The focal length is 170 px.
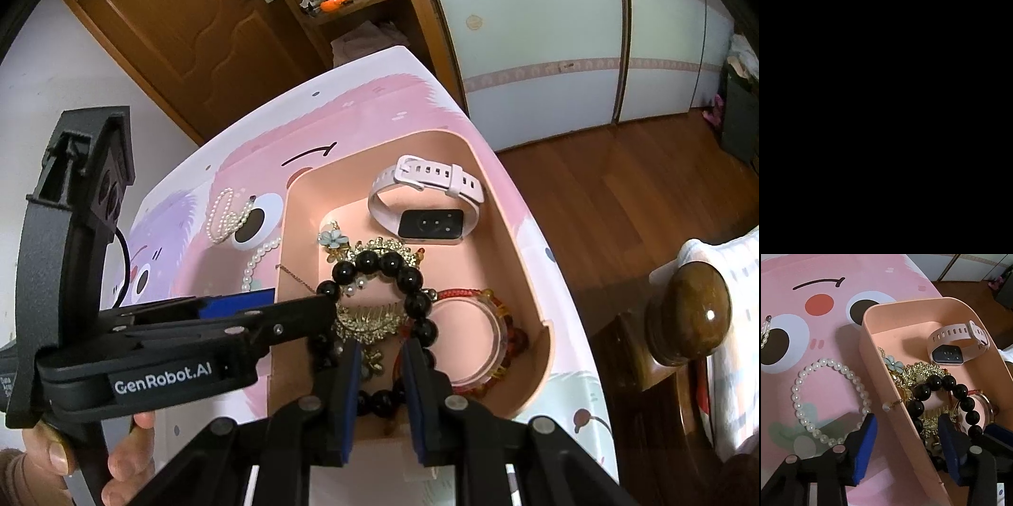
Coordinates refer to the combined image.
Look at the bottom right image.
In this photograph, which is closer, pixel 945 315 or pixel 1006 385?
pixel 1006 385

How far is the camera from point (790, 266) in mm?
170

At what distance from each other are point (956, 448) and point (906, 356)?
0.365ft

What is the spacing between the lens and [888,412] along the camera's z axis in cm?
13.9

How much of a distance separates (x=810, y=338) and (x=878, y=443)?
0.119m

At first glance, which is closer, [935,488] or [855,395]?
[935,488]

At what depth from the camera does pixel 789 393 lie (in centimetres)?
13.1

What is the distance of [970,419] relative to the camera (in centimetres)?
14.4

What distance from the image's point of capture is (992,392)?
0.168m

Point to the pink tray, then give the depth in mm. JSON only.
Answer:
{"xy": [876, 355], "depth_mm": 115}

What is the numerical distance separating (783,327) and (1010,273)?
207.4 centimetres

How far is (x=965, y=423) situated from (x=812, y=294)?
0.224 m

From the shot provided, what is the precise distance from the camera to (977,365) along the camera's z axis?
17.7cm

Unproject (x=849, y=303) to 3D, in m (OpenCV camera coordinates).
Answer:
(-0.045, -0.087, 0.173)

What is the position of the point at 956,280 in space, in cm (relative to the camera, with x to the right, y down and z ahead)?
(66.4, -99.0, 132.3)

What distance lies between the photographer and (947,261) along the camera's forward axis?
3.208 ft

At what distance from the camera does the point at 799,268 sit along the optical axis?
172mm

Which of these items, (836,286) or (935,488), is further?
(836,286)
